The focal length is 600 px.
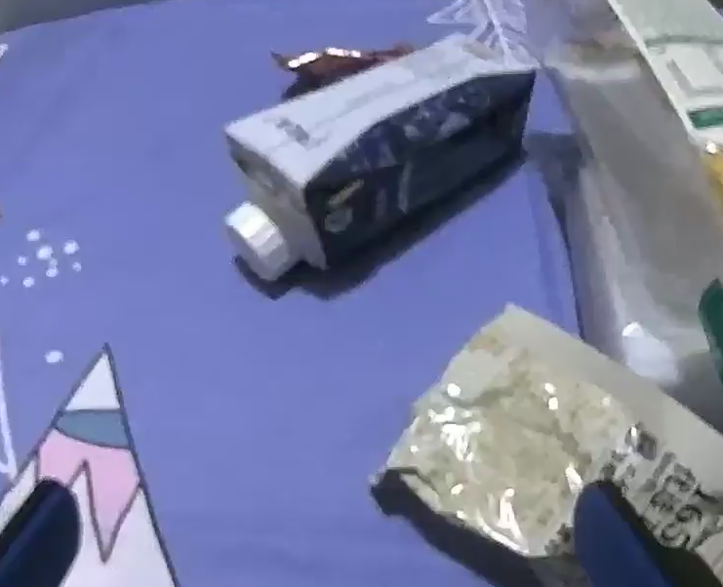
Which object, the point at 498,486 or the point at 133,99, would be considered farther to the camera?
the point at 133,99

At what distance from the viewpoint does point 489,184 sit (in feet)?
0.815

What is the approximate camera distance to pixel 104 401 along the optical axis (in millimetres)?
185

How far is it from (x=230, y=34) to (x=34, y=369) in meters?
0.256

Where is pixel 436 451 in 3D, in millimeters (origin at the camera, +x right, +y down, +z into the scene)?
(19, 39, 145)

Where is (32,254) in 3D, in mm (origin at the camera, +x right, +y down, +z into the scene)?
(-140, -18, 230)

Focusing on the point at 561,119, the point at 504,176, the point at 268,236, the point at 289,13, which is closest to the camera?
the point at 268,236

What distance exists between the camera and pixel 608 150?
0.187 meters

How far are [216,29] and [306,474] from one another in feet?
1.015

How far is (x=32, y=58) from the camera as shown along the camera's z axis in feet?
1.208

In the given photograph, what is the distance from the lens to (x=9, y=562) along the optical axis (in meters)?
0.075

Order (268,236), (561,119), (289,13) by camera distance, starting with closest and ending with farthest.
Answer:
(268,236) < (561,119) < (289,13)

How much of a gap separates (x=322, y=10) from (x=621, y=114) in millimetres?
271

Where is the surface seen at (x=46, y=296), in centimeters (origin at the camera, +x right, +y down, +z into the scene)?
(-12.4, 0.0, 21.5)

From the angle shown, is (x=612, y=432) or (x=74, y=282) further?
(x=74, y=282)

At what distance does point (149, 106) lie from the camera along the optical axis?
303 mm

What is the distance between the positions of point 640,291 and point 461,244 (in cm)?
7.5

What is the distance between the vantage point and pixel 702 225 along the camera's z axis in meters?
0.133

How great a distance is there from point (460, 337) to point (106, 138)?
0.681 feet

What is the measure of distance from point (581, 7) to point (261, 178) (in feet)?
0.402

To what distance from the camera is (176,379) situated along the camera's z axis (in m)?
0.191

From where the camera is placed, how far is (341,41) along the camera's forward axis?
0.344 meters

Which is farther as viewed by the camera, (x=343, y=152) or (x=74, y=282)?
(x=74, y=282)
